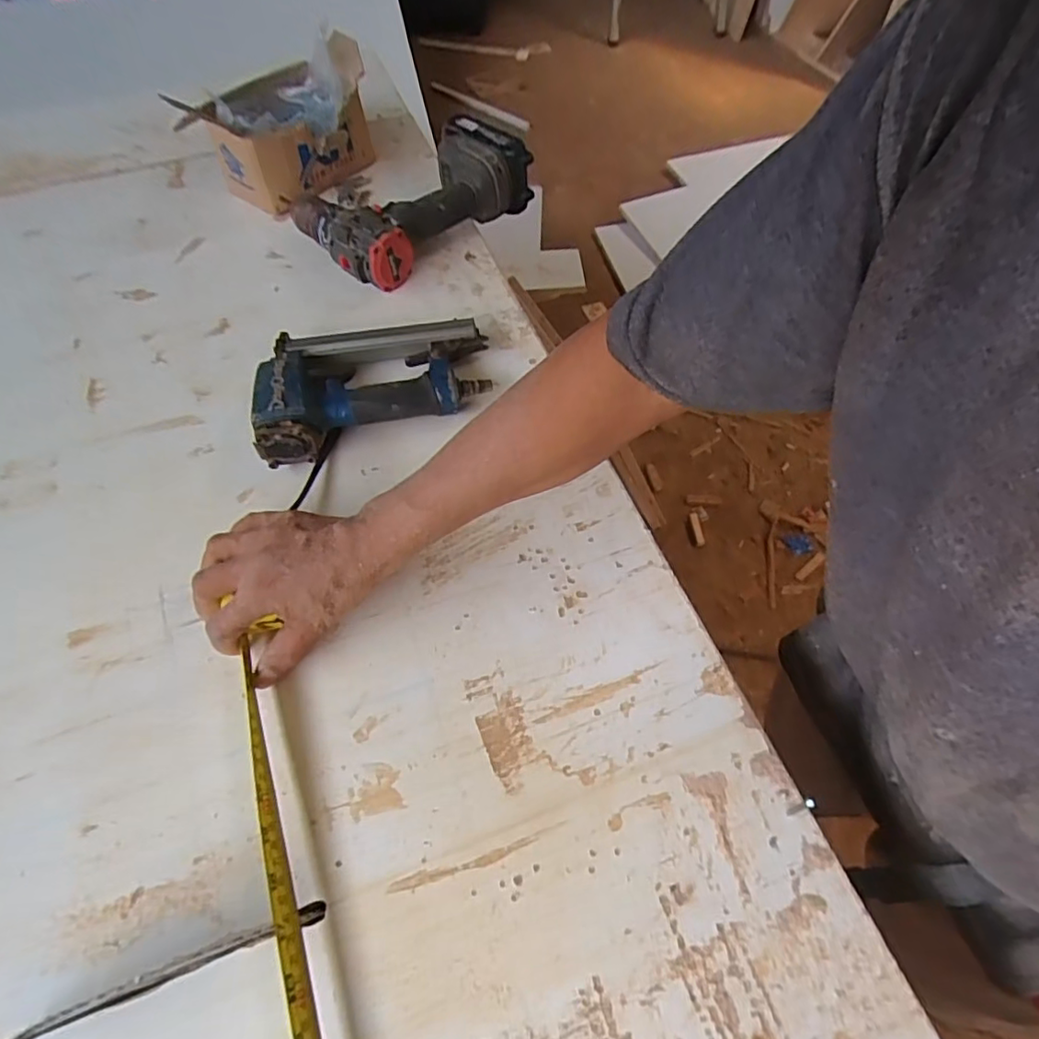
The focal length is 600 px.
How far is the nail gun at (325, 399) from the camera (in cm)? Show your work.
Edges: (251, 408), (492, 383)
True size ≈ 21.4 cm
Apparent size = √((492 - 251)² + (408 - 383)²) = 242 px
Distance = focal length × true size / apparent size = 600 × 21.4 / 242 = 53.1 cm
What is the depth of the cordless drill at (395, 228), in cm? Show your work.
Edges: (329, 255), (527, 147)
True size ≈ 24.7 cm
Apparent size = √((527 - 329)² + (255 - 147)²) = 226 px
Distance = focal length × true size / apparent size = 600 × 24.7 / 226 = 65.6 cm
